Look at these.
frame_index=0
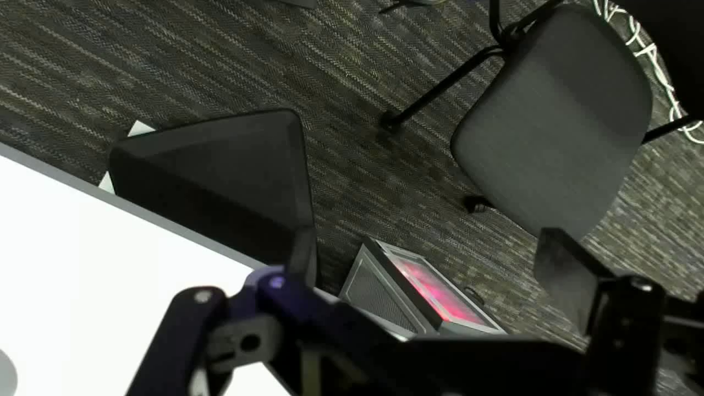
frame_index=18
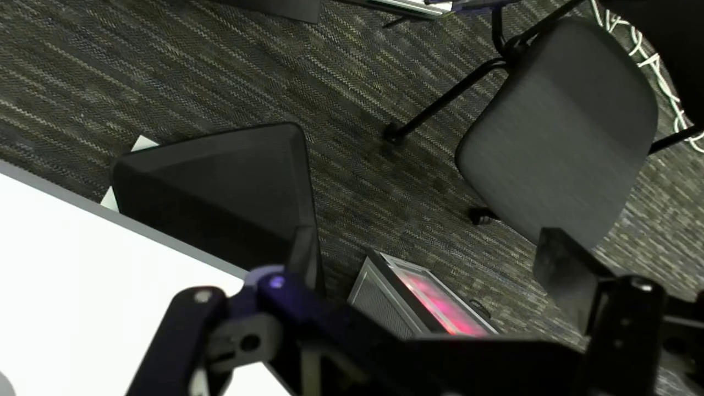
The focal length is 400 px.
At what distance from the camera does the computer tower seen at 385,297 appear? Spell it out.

One hundred nine centimetres.

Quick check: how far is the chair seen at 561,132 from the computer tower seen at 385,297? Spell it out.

Fifty-nine centimetres.

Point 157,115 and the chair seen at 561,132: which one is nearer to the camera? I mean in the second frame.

The chair seen at 561,132.

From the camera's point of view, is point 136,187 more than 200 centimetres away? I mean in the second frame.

No.

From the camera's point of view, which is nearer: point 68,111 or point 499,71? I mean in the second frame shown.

Point 68,111.

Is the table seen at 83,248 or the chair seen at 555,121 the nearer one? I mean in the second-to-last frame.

The table.

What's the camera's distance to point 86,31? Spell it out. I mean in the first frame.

Ninety-eight centimetres.

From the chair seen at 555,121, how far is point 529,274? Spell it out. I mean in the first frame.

Ninety-two centimetres.

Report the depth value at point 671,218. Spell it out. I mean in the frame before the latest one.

One hundred seventy-four centimetres.

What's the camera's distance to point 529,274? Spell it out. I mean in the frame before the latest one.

One hundred sixty-two centimetres.

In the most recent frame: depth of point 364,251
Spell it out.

One hundred thirty-three centimetres.

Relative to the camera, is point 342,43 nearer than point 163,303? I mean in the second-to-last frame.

No.

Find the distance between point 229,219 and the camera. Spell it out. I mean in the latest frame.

One hundred fourteen centimetres.

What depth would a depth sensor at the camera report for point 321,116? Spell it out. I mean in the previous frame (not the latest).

One hundred twenty centimetres.

